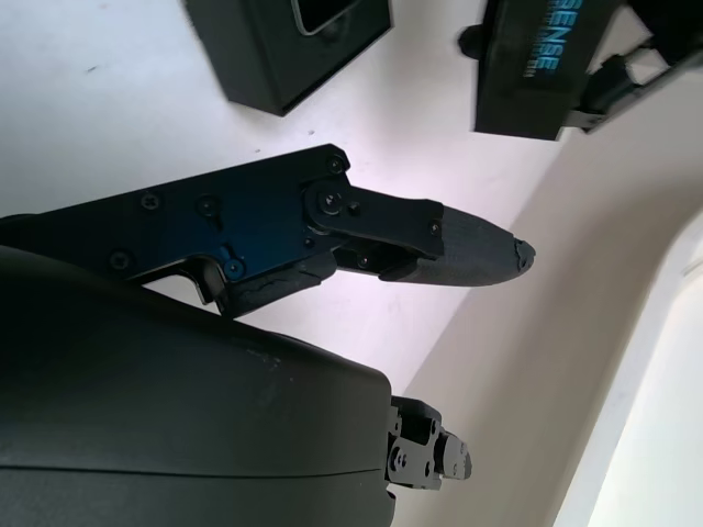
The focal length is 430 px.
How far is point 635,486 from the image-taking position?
0.625 meters

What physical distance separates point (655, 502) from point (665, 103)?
2.854 feet

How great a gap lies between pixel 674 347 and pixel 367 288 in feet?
1.995

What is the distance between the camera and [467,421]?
26.61 inches

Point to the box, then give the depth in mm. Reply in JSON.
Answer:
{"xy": [288, 44], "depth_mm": 177}

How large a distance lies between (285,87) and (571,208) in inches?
32.27

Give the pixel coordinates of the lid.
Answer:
[550, 66]

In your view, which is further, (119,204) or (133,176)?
(133,176)

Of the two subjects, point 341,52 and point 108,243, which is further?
point 341,52

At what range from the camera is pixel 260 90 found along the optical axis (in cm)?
18.5

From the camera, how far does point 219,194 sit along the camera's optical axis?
0.081m

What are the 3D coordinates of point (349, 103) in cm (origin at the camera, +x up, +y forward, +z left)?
(11.0, 29.7, 0.7)

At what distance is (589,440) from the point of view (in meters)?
0.571

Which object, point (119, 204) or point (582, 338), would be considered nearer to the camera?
point (119, 204)

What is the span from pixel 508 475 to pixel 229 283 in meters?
0.687

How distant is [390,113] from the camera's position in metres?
0.341

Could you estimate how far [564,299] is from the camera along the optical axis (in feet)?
2.550

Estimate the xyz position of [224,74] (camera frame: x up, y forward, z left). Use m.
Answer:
(0.086, 0.194, 0.061)

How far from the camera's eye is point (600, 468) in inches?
21.65
